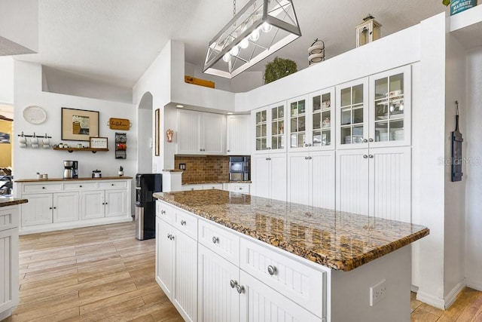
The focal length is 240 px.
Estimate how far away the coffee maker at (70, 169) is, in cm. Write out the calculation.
Edge pixels: (70, 160), (70, 178)
Physical span: about 33.8 cm
Span in the image = 178 - 160 = 18 px
Depth = focal length * physical span / span in the image = 240 * 33.8 / 18 = 450.7 cm
